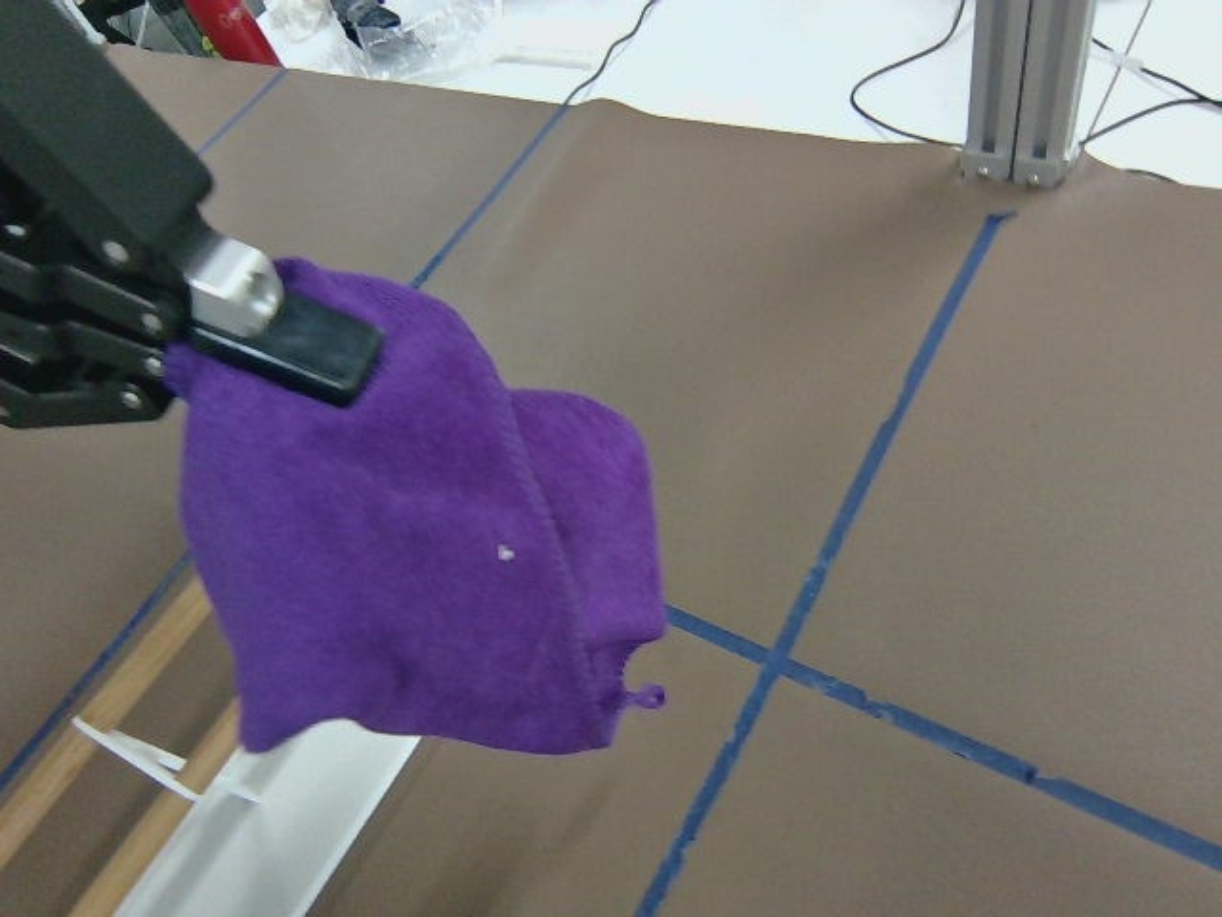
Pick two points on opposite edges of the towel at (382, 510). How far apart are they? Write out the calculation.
True span ~ 12.2 cm
Endpoints: (186, 532), (651, 481)
Apparent span = sqrt((651 - 186)**2 + (532 - 481)**2) = 468 px
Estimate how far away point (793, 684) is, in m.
0.455
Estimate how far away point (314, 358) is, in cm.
18.5
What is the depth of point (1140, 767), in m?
0.392
